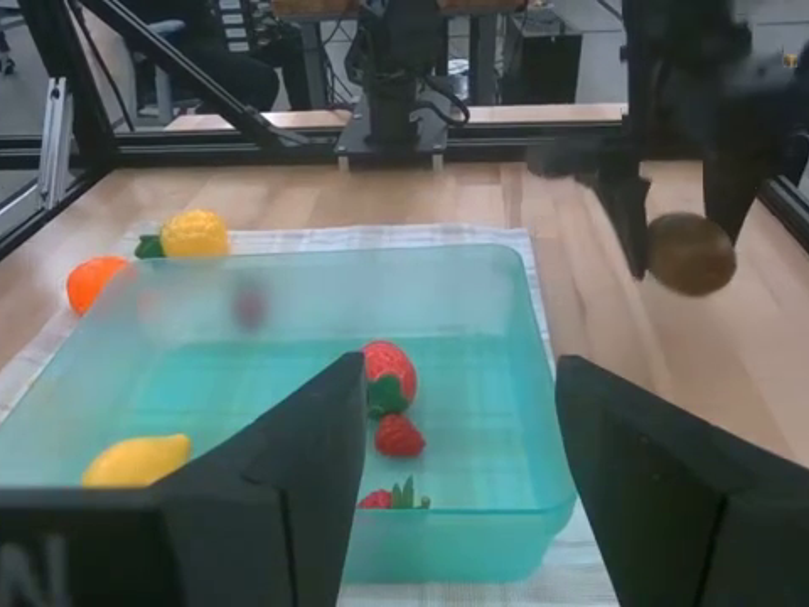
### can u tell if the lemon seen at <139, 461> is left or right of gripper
left

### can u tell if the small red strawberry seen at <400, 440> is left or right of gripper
left

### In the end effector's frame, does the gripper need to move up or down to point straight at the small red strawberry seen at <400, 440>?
down

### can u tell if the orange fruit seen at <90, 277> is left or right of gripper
left

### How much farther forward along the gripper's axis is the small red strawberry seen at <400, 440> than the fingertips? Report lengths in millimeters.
151 mm

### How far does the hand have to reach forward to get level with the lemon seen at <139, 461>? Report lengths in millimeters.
121 mm

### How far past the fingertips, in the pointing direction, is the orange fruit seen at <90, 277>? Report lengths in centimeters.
28.7 cm

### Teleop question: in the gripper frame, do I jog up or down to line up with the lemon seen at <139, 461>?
down

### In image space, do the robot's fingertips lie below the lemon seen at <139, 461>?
no

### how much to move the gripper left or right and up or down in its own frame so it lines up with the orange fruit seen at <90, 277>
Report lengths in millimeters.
243 mm left / 68 mm down

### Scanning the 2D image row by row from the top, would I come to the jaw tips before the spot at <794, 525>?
yes

